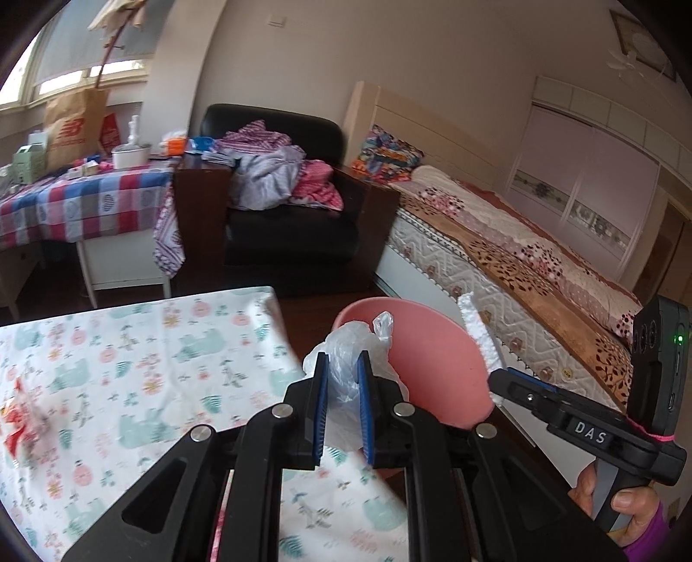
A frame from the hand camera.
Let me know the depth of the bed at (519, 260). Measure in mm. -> 928 mm
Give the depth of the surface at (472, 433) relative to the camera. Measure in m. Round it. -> 0.06 m
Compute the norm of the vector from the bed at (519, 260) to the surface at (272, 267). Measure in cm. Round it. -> 100 cm
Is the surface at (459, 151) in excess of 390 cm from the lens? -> No
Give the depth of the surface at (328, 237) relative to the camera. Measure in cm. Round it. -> 104 cm
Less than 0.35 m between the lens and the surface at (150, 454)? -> Yes
